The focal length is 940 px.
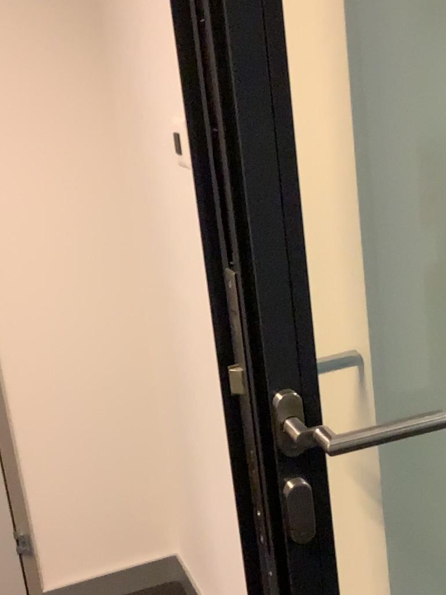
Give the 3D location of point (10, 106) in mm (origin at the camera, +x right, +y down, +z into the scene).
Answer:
(-514, -462, 2288)

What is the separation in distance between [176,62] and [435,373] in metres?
0.50

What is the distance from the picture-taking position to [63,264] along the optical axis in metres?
2.42

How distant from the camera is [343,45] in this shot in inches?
40.6

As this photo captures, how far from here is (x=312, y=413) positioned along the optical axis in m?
0.96

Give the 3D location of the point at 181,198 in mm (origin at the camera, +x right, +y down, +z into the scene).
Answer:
(-89, -212, 2015)

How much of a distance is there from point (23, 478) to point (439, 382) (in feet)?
5.31

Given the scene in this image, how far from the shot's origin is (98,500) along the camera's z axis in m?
2.59

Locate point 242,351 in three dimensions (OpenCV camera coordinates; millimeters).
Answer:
(20, 55, 949)

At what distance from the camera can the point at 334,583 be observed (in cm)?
104

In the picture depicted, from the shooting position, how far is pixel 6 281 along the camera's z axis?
7.80 feet

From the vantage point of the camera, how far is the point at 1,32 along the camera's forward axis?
225 cm

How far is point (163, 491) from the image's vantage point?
8.51ft

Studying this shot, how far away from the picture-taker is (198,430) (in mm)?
2029
